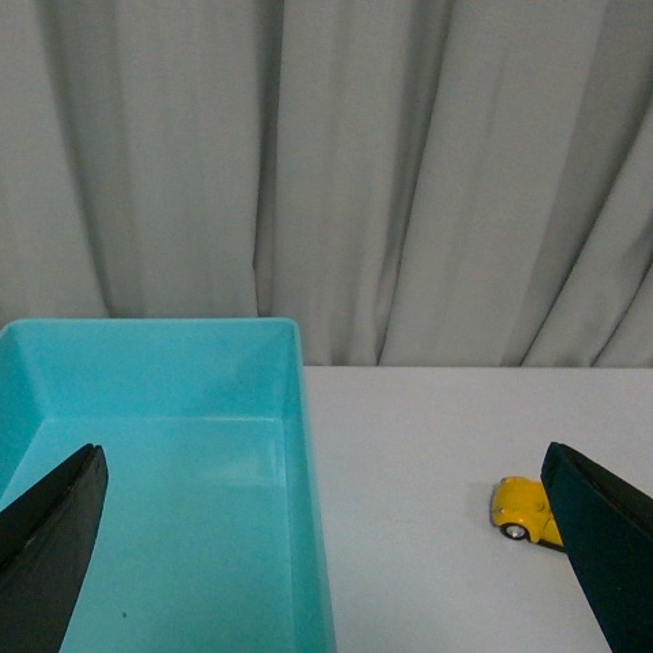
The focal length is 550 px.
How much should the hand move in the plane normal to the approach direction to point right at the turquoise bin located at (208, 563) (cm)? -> left by 4.8, down by 24.9
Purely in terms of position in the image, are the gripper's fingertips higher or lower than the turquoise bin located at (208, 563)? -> higher
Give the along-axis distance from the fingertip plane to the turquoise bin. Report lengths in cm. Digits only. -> 16.3
